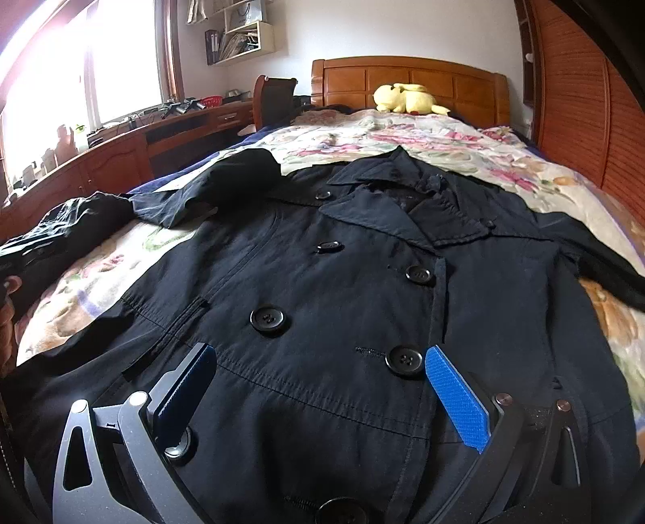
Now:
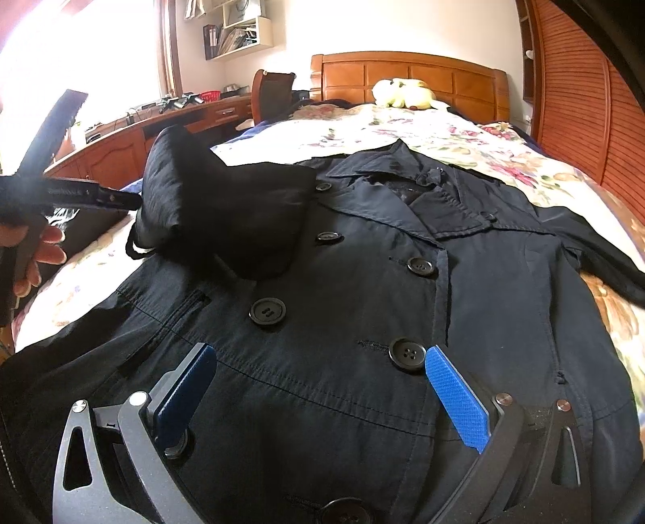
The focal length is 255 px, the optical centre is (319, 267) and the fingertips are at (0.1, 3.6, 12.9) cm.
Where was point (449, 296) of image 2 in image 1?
[446, 304]
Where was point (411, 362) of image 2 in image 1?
[408, 368]
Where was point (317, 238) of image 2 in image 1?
[318, 247]
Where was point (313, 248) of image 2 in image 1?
[313, 256]
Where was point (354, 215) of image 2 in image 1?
[354, 223]
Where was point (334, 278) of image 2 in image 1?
[334, 286]
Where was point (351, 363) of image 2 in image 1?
[349, 369]
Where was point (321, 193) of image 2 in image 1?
[321, 201]
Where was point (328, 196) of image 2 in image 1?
[329, 204]
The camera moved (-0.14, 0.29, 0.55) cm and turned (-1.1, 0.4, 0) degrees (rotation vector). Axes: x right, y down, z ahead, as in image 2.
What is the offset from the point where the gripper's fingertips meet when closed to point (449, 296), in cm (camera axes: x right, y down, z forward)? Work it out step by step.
In image 1: (446, 304)
Lens distortion: too large to triangulate
Estimated depth ≈ 18.7 cm
Right of the camera ≈ 10.6 cm
Down from the camera ≈ 2.4 cm
From the fingertips = (right, down, depth) - fingertips = (10.6, 2.4, 18.7) - (0.1, 3.6, 12.9) = (10.5, -1.2, 5.8) cm
Is that point where the fingertips would close? no
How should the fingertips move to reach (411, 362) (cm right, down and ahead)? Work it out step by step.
In image 1: (408, 368)
Lens distortion: too large to triangulate
Estimated depth ≈ 14.3 cm
Right of the camera ≈ 5.8 cm
Down from the camera ≈ 6.0 cm
From the fingertips = (right, down, depth) - fingertips = (5.8, 6.0, 14.3) - (0.1, 3.6, 12.9) = (5.7, 2.4, 1.4) cm
Is that point where the fingertips would close? no
